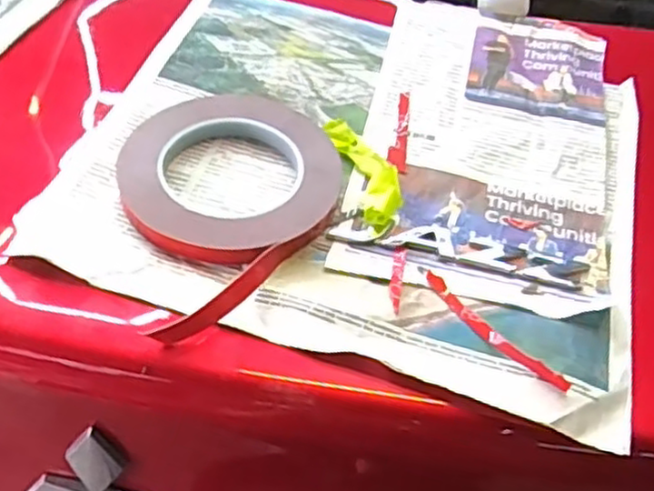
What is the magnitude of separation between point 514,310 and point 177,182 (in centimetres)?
19.9

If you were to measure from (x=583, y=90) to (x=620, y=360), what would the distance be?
0.217m

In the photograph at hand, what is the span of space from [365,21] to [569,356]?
0.953 ft

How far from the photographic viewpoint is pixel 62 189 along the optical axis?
388 mm

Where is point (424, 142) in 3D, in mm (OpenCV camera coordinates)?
(62, -65, 447)

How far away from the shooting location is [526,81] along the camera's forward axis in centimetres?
49.0

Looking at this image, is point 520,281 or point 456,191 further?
point 456,191

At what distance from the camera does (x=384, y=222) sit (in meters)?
0.389

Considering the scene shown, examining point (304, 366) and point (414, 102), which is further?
point (414, 102)

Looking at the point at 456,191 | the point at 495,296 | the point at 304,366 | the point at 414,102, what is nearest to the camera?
the point at 304,366

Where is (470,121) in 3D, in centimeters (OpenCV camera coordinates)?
(9.4, -8.1, 46.3)

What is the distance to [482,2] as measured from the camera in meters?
0.550

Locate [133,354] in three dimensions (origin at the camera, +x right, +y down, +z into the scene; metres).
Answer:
(-0.089, 0.050, 0.326)

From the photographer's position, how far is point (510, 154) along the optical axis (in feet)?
1.470

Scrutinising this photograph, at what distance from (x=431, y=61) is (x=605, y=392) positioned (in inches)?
10.21

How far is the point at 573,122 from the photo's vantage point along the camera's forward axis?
0.471 m

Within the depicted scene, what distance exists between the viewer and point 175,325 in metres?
0.327

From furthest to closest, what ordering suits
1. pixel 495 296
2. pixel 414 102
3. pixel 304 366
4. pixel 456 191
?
pixel 414 102 > pixel 456 191 > pixel 495 296 > pixel 304 366

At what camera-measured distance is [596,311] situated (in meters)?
0.365

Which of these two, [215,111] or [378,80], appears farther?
[378,80]

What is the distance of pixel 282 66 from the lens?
48.1 centimetres

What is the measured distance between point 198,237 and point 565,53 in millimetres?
309

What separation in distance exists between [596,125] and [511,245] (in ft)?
0.426
